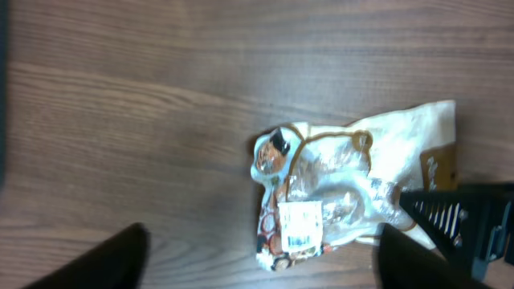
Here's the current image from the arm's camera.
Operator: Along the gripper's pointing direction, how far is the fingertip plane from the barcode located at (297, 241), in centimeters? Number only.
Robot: 11.6
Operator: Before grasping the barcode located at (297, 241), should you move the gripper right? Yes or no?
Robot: yes
